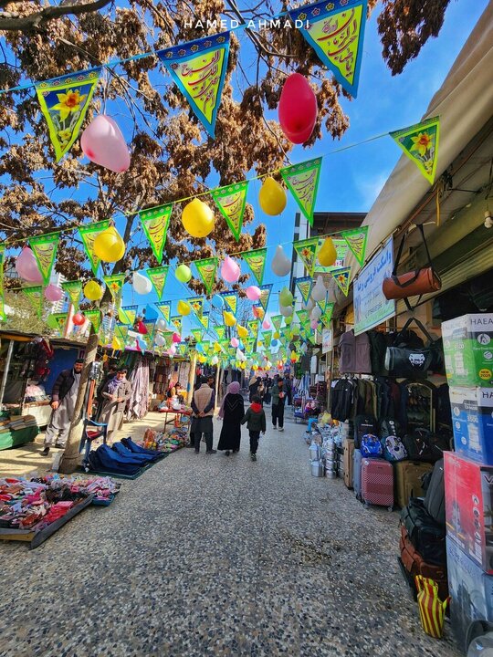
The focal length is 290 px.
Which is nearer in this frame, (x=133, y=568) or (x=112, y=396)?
(x=133, y=568)

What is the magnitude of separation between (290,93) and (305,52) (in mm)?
1019

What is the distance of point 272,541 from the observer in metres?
3.26

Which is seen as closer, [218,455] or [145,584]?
[145,584]

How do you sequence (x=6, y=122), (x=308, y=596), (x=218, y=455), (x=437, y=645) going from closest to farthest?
(x=437, y=645)
(x=308, y=596)
(x=6, y=122)
(x=218, y=455)

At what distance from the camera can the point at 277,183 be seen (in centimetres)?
338

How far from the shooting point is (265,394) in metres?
20.6

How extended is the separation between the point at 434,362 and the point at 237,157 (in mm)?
4325

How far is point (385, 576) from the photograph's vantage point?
8.99ft

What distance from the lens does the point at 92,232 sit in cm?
455

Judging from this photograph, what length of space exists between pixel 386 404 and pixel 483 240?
2643 millimetres

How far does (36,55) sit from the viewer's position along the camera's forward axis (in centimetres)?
316

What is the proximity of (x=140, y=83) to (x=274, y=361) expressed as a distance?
2057 centimetres

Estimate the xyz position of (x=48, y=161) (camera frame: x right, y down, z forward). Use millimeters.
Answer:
(-3817, -3217, 5602)

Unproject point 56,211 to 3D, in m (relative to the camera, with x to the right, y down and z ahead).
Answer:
(-4.13, -2.54, 6.29)

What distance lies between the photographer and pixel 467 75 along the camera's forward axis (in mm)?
2238

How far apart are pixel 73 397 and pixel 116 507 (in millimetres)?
3911

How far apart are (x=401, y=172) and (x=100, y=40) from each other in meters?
3.83

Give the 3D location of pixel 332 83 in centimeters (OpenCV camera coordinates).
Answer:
(122, -346, 410)

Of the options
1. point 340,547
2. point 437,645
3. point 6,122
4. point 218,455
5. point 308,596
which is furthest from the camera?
point 218,455

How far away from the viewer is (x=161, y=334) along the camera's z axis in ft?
41.5

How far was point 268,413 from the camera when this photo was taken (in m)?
17.6

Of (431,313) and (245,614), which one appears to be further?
(431,313)
